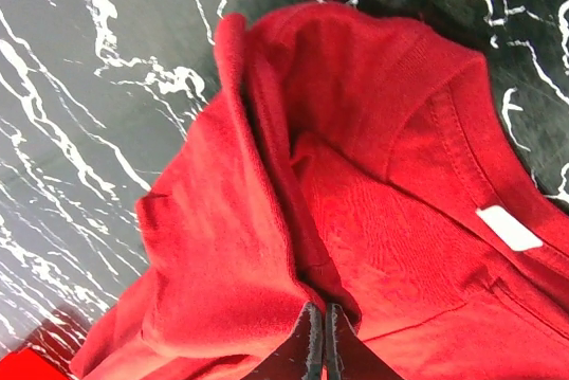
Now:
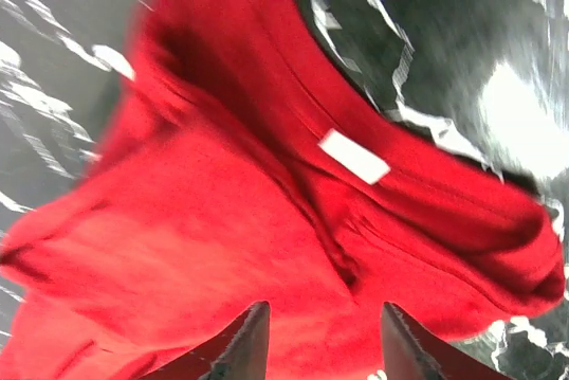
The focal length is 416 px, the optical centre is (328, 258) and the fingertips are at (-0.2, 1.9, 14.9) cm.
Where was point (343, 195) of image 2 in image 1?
[483, 254]
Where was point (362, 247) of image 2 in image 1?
[489, 303]
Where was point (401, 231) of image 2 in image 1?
[534, 296]
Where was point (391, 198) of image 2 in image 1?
[532, 266]
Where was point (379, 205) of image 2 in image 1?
[517, 270]
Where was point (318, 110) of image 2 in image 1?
[485, 182]
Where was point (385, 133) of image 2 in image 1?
[542, 212]
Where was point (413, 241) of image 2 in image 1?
[543, 308]
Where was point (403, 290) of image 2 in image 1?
[515, 345]
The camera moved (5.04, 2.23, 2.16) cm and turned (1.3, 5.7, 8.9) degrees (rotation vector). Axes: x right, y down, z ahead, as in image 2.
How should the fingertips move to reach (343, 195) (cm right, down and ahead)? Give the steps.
In image 1: (483, 254)
Lens distortion: small
Corrected for the turn = (483, 254) rotated by (-1.3, -5.7, -8.9) degrees = (436, 243)
Disparity in x = 436 − 343 = 93 px
Pixels from centre = 436 − 328 = 108 px
Depth = (focal length × move right − pixels from centre × move ahead) ÷ disparity = (416 × 5.04 − 108 × 2.16) ÷ 93 = (2096.64 − 233.28) ÷ 93 = 1863.36 ÷ 93 = 20.0 cm
Right of the camera = (x − centre x) × depth ÷ focal length = (343 − 328) × 20.0 ÷ 416 = 0.7 cm
Down from the camera = (y − centre y) × depth ÷ focal length = (195 − 258) × 20.0 ÷ 416 = -3.0 cm
From the fingertips = (right, down, depth) − fingertips = (0.7, -3.0, 20.0) − (-0.2, 1.9, 14.9) = (0.9, -4.9, 5.1) cm
Between the fingers? no
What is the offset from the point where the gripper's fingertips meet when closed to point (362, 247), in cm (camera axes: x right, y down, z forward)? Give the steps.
In image 1: (489, 303)
Lens distortion: small
Corrected for the turn = (489, 303) rotated by (-1.3, -5.7, -8.9) degrees = (449, 289)
Disparity in x = 449 − 362 = 87 px
Pixels from centre = 449 − 328 = 121 px
Depth = (focal length × move right − pixels from centre × move ahead) ÷ disparity = (416 × 5.04 − 121 × 2.16) ÷ 87 = (2096.64 − 261.36) ÷ 87 = 1835.28 ÷ 87 = 21.1 cm
Right of the camera = (x − centre x) × depth ÷ focal length = (362 − 328) × 21.1 ÷ 416 = 1.7 cm
Down from the camera = (y − centre y) × depth ÷ focal length = (247 − 258) × 21.1 ÷ 416 = -0.6 cm
From the fingertips = (right, down, depth) − fingertips = (1.7, -0.6, 21.1) − (-0.2, 1.9, 14.9) = (1.9, -2.5, 6.2) cm
Between the fingers? no
